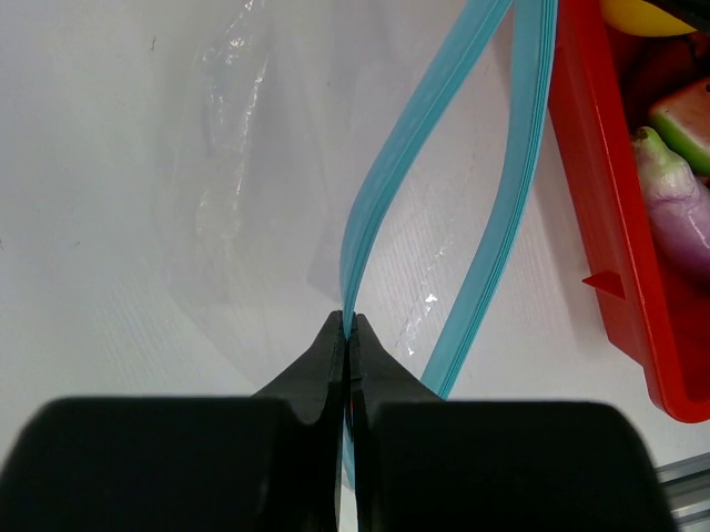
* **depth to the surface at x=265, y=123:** 26.2 cm
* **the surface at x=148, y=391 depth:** 29.7 cm
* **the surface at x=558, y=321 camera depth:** 30.5 cm
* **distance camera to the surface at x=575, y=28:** 18.9 cm
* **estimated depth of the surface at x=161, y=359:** 29.2 cm
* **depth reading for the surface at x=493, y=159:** 27.5 cm
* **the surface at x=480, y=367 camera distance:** 31.0 cm
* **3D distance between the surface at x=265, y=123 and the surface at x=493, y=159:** 14.4 cm
